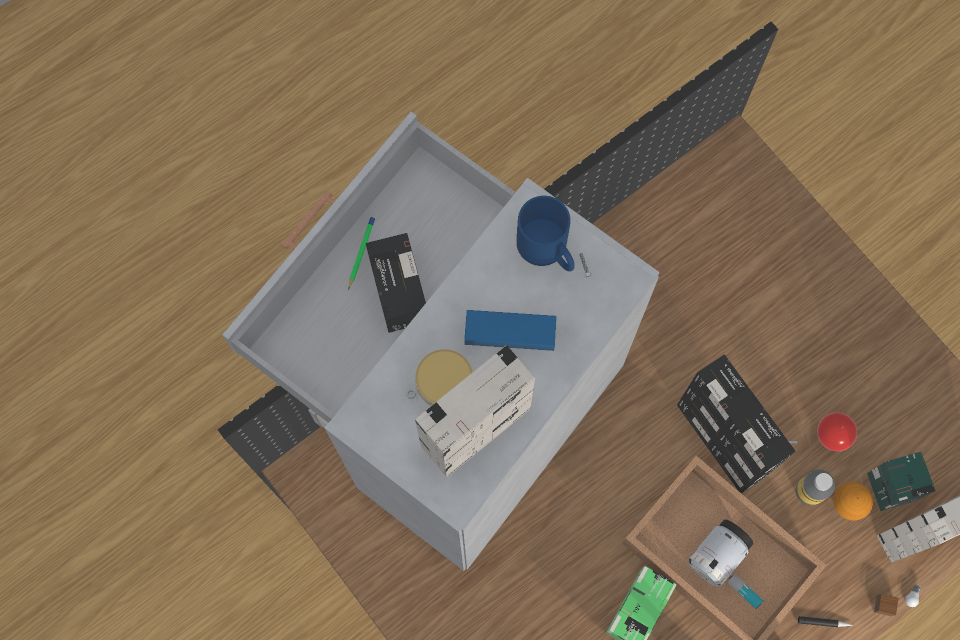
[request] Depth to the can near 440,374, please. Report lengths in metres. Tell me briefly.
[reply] About 2.11 m from the camera.
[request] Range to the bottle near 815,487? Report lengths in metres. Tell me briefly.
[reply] Maybe 2.58 m.
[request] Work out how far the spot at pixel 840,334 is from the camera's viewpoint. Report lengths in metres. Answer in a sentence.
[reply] That's 2.76 m.
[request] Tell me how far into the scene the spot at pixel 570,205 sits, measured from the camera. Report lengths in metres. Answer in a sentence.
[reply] The camera is 2.59 m from the spot at pixel 570,205.
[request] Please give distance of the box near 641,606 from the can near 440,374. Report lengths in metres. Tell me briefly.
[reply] ~0.70 m
